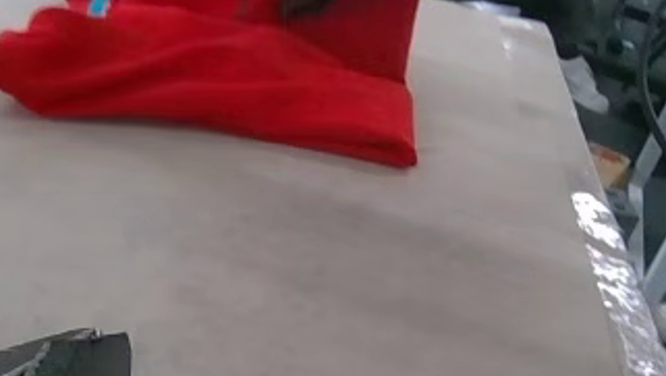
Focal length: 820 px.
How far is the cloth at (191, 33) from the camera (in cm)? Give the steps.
Real span ≈ 20.7 cm
Opposite edges: (41, 12), (404, 64)
Span in pixels = √((404 − 41)² + (64 − 12)²) = 367 px
Distance from the camera = focal length × real span ÷ span in pixels = 820 × 20.7 ÷ 367 = 46.3 cm
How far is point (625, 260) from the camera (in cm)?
41.5
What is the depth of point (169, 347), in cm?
29.3
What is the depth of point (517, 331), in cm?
34.7
